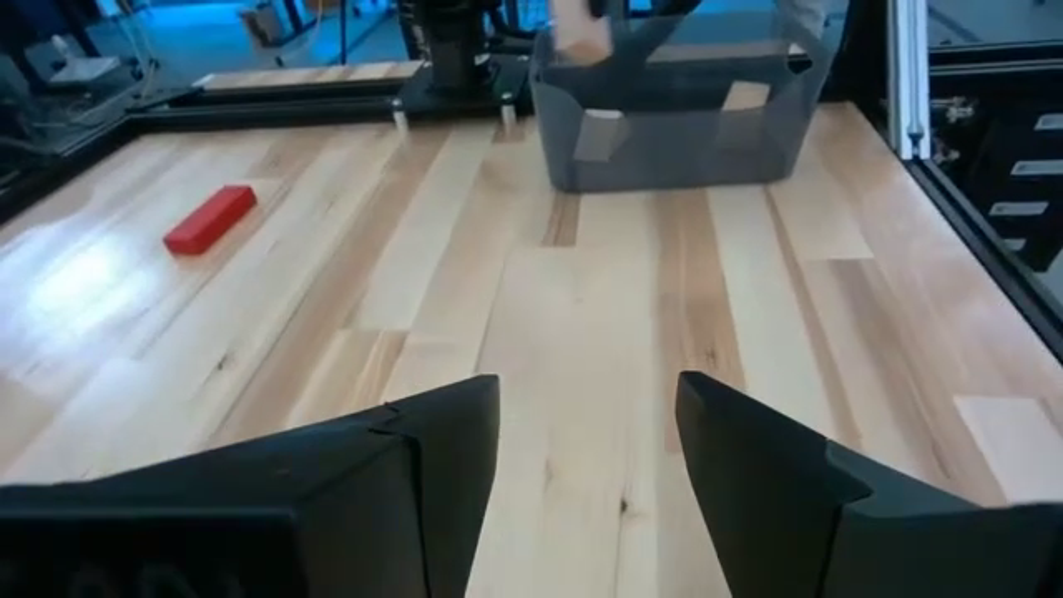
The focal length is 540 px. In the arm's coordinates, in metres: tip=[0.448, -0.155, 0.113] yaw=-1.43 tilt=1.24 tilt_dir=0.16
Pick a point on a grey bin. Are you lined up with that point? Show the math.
Grey bin: at (685, 115)
Spot straight below the gripper: below the image
Gap right in the image ≈ 0.087 m
Gap up in the image ≈ 0.284 m
Image right, in the arm's axes = (cos(yaw), sin(yaw)) = (cos(-1.43), sin(-1.43)) = (0.140, -0.990)
Image up, in the arm's axes = (-sin(yaw), cos(yaw)) = (0.990, 0.140)
Move = gap right × image right + gap up × image up = 0.087 × (0.140, -0.990) + 0.284 × (0.990, 0.140) = (0.293, -0.046) m
New position = tip + move = (0.448, -0.155) + (0.293, -0.046) = (0.741, -0.201) m
Length of the move = √(0.293² + (-0.046)²) = 0.297 m
Lined up (within 0.02 m)? 0.297 ≥ 0.02, so no
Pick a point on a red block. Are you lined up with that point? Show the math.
Red block: at (216, 216)
Spot straight below the gripper: below the image
Gap right in the image ≈ -0.258 m
Gap up in the image ≈ 0.283 m
Image right, in the arm's axes = (cos(yaw), sin(yaw)) = (cos(-1.43), sin(-1.43)) = (0.140, -0.990)
Image up, in the arm's axes = (-sin(yaw), cos(yaw)) = (0.990, 0.140)
Move = gap right × image right + gap up × image up = -0.258 × (0.140, -0.990) + 0.283 × (0.990, 0.140) = (0.244, 0.295) m
New position = tip + move = (0.448, -0.155) + (0.244, 0.295) = (0.692, 0.140) m
Length of the move = √(0.244² + 0.295²) = 0.383 m
Lined up (within 0.02 m)? 0.383 ≥ 0.02, so no
